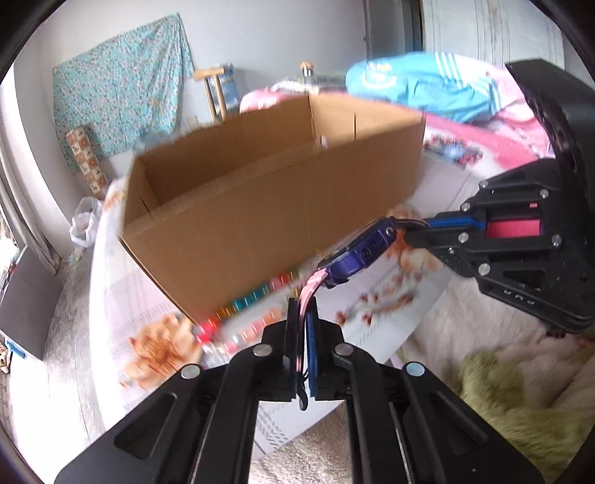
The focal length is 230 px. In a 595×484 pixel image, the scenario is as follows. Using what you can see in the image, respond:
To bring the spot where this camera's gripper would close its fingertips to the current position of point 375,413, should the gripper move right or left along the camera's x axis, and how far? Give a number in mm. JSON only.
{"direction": "right", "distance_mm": 21}

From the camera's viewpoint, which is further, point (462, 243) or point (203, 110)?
point (203, 110)

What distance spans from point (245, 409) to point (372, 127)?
1.057 ft

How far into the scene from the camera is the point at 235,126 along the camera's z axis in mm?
311

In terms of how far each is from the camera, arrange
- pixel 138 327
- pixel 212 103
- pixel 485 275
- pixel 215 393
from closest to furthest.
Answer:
pixel 215 393 < pixel 485 275 < pixel 138 327 < pixel 212 103

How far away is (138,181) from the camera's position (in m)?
0.21

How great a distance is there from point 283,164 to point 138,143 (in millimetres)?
1970

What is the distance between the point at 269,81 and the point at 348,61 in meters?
1.06

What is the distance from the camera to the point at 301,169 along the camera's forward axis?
0.505ft

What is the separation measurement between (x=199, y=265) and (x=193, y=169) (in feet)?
0.75

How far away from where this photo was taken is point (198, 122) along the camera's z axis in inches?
68.30

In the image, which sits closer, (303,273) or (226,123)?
(303,273)

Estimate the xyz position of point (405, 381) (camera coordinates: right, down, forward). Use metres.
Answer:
(0.035, 0.043, 0.060)

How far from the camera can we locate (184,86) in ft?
4.75

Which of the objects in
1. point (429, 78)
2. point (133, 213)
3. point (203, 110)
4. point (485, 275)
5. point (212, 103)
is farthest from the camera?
point (203, 110)

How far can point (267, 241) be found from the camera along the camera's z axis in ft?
0.58

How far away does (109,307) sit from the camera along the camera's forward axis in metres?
0.20

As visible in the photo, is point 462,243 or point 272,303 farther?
point 272,303

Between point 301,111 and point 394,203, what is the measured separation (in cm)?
24.4

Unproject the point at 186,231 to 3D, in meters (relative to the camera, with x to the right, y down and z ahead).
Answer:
(-0.070, -0.013, 0.131)

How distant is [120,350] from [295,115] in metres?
0.43

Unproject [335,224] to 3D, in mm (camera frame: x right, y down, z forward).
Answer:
(35, -25, 211)

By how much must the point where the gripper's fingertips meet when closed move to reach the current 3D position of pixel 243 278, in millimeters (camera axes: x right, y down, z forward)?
(-45, -13, 53)

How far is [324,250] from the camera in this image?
0.734 feet

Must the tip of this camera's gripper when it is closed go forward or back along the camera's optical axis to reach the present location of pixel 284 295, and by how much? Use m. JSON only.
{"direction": "forward", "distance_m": 0.067}

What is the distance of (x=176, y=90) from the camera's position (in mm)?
1406

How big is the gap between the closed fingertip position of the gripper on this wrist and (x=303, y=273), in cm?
8.3
